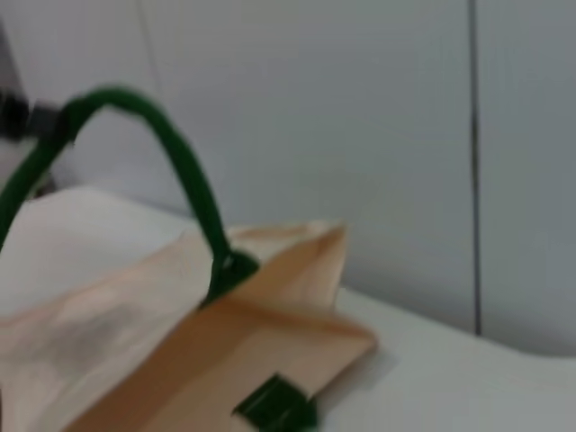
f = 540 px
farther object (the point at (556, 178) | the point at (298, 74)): the point at (298, 74)
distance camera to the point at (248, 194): 64.5 cm
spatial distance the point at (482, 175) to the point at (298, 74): 19.8 cm
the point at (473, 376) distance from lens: 37.4 cm
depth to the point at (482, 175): 40.2 cm
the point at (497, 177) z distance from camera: 39.4 cm
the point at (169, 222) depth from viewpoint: 76.1 cm
